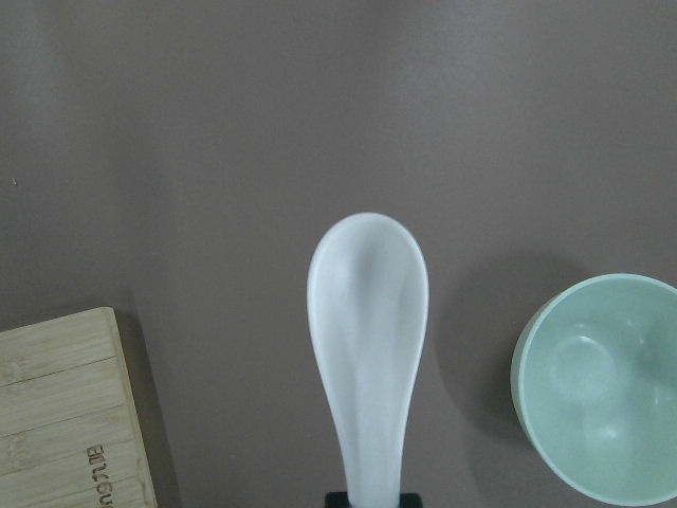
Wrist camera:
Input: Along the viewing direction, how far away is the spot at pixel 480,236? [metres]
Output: 0.352 metres.
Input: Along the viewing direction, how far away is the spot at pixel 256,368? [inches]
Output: 13.1 inches or so.
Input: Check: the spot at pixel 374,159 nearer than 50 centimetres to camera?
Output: Yes
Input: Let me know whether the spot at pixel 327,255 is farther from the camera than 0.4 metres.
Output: No
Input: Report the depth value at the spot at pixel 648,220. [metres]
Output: Somewhere near 0.361 metres.
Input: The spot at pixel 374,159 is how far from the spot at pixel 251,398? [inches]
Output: Straight line: 7.4 inches.
